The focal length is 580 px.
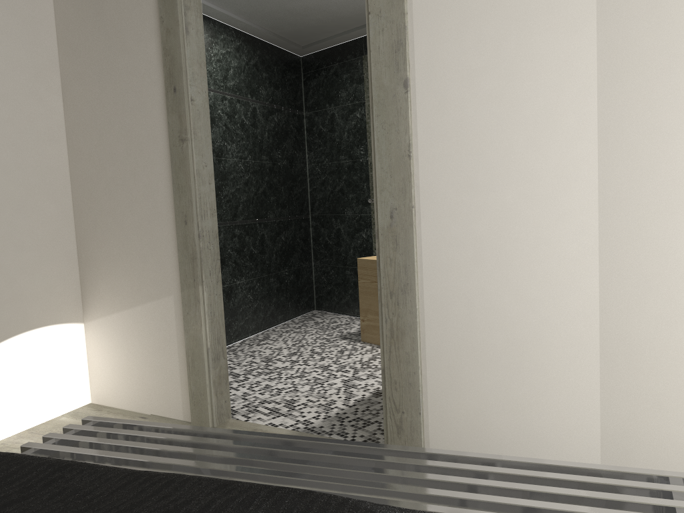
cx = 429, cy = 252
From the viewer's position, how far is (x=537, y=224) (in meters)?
2.39

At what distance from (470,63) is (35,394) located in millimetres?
3084

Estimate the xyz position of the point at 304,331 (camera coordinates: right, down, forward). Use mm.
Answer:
(-1192, 756, 5550)

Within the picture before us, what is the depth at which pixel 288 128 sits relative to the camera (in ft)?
20.0

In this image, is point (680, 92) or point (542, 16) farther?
point (542, 16)

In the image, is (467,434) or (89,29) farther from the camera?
(89,29)

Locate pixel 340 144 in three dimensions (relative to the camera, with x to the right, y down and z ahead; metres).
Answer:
(-0.91, -1.11, 6.03)

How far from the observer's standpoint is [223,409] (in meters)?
3.30

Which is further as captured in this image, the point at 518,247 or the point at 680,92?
the point at 518,247

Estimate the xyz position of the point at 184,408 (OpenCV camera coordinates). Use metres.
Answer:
(-1.41, 0.90, 3.35)

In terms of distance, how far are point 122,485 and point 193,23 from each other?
2.76 metres

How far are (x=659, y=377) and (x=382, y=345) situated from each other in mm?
1189

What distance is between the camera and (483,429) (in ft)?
8.37

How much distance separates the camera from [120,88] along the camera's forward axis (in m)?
3.32

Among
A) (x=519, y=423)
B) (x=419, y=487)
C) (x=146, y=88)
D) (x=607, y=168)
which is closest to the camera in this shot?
(x=419, y=487)

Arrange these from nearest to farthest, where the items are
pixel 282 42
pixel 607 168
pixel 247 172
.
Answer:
1. pixel 607 168
2. pixel 247 172
3. pixel 282 42

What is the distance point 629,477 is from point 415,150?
1.57m

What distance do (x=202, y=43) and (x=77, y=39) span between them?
895 millimetres

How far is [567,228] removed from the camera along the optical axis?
2.36 meters

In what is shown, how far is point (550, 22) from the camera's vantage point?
230cm

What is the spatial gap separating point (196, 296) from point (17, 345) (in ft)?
3.55

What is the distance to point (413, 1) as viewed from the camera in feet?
8.03

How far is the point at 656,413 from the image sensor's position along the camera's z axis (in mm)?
2298
